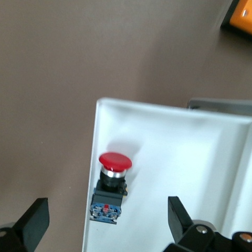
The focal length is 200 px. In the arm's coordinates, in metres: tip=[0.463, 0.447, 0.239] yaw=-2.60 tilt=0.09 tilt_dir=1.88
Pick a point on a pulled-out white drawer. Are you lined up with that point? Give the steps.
Pulled-out white drawer: pixel (188, 157)
Spot straight below the gripper: (112, 168)
Gap right in the image: about 0.093 m
Gap up in the image: about 0.002 m
Image right, in the arm's axes = (cos(yaw), sin(yaw)) = (cos(-2.60), sin(-2.60)) = (-0.857, -0.516)
Image up, in the arm's axes = (-sin(yaw), cos(yaw)) = (0.516, -0.857)
Move = gap right * image right + gap up * image up = 0.093 * (-0.857, -0.516) + 0.002 * (0.516, -0.857) = (-0.079, -0.050) m
New position = tip + move = (0.463, 0.447) + (-0.079, -0.050) = (0.384, 0.397) m
Length of the move = sqrt((-0.079)^2 + (-0.050)^2) = 0.093 m
Lined up (within 0.02 m)? 0.093 >= 0.02, so no
